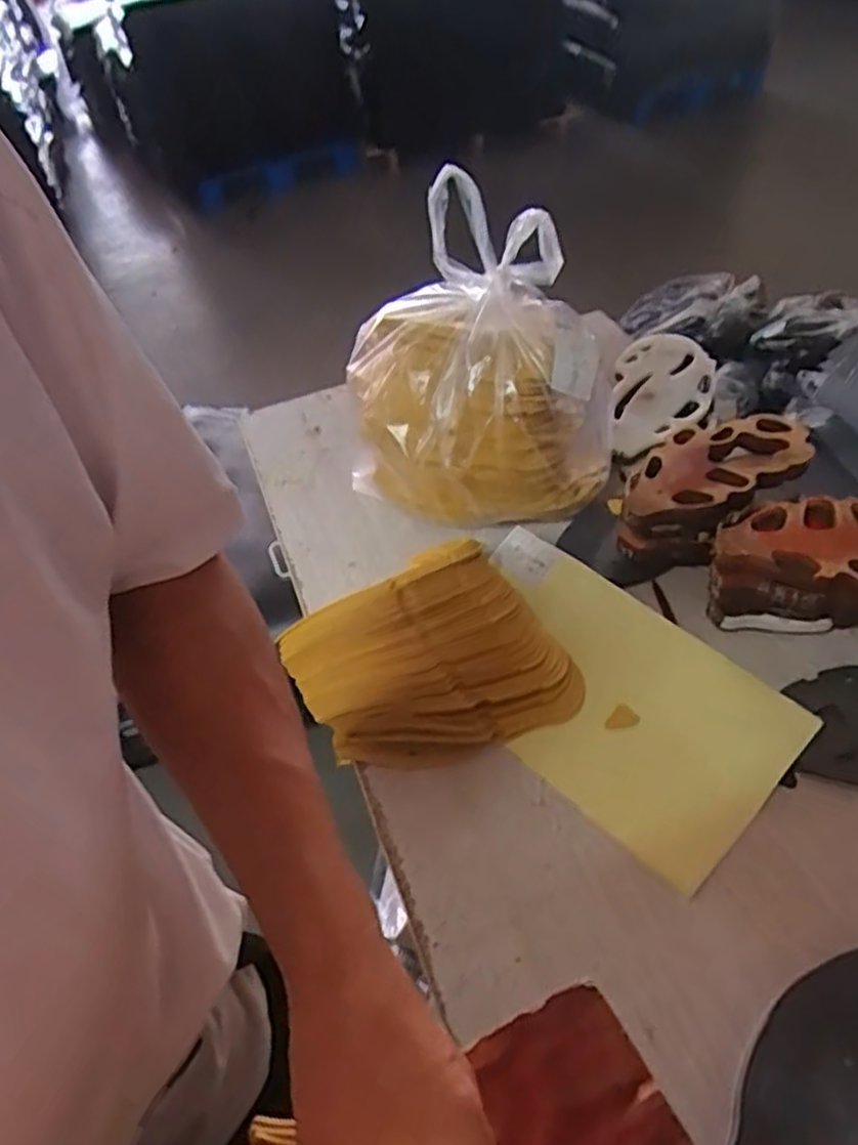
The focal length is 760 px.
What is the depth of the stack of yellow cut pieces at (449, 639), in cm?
72.2
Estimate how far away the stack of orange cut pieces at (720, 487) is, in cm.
80.8
